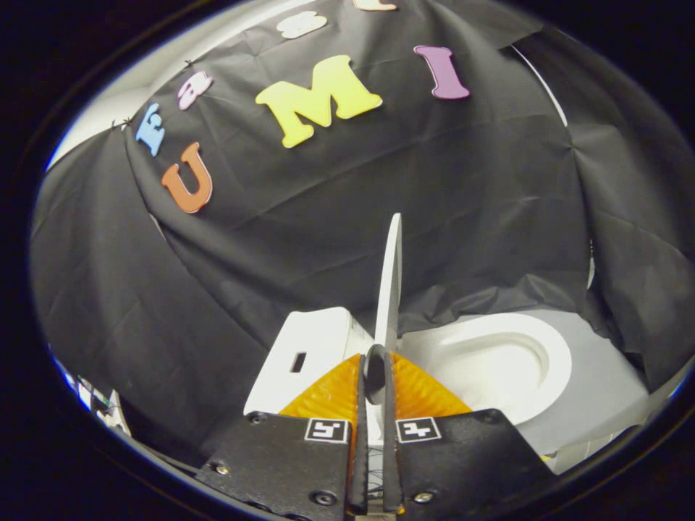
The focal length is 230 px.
| camera proximity the white tank located at x=302, y=354 vs the black cloth wall located at x=487, y=188 | white tank |
| viewer distance to point x=214, y=198 (metres) | 0.909 |
| Euclidean the white tank located at x=302, y=354–the black cloth wall located at x=487, y=188 (metres) | 0.945 |
